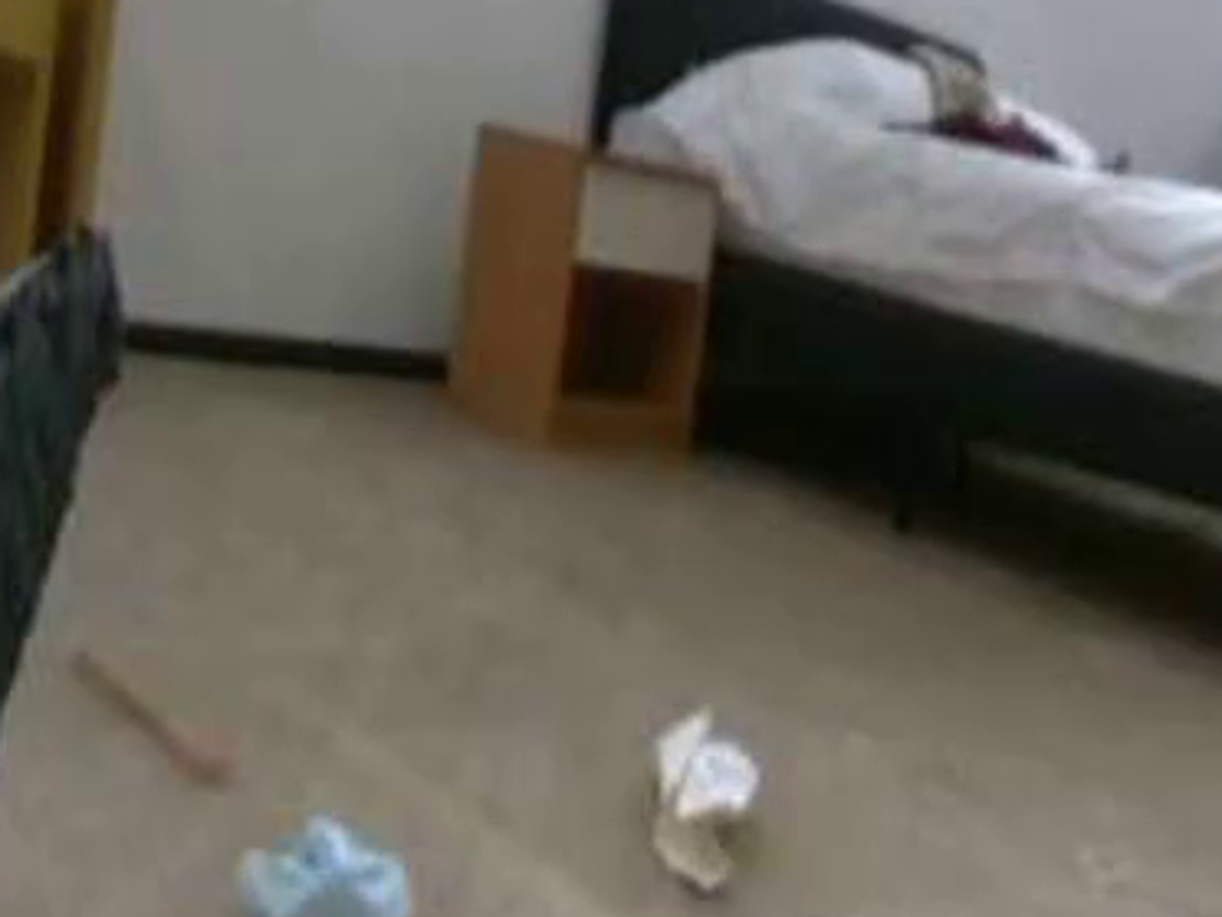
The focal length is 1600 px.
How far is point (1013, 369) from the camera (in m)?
2.796
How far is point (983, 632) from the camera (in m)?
2.343
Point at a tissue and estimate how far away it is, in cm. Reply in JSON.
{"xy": [698, 793], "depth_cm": 133.7}
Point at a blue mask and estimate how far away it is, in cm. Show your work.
Pixel: (323, 892)
Edges: (245, 861), (413, 907)
Size in the image = sqrt((413 - 245)^2 + (907 - 861)^2) = 174 px
Physical size ≈ 11.7 cm
Depth = focal length * physical size / size in the image = 1600 * 11.7 / 174 = 107.6 cm
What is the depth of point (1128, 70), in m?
4.996
